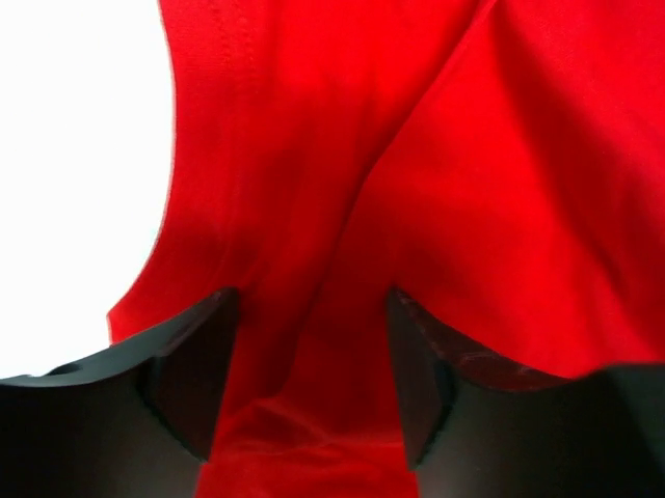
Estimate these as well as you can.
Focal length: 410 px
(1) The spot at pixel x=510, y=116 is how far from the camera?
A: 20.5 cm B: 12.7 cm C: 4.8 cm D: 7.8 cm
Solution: B: 12.7 cm
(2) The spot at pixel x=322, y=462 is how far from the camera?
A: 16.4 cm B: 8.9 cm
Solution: A: 16.4 cm
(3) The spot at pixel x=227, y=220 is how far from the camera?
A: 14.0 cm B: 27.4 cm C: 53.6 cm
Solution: A: 14.0 cm
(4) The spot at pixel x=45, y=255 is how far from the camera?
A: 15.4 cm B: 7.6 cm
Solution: A: 15.4 cm
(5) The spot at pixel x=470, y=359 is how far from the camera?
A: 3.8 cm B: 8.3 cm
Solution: B: 8.3 cm
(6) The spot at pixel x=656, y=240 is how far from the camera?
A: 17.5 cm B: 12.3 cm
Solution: B: 12.3 cm
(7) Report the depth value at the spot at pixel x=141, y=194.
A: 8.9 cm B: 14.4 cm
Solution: B: 14.4 cm
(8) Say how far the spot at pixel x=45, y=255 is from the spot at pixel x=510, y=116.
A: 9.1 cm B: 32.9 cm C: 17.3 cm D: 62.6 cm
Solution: C: 17.3 cm
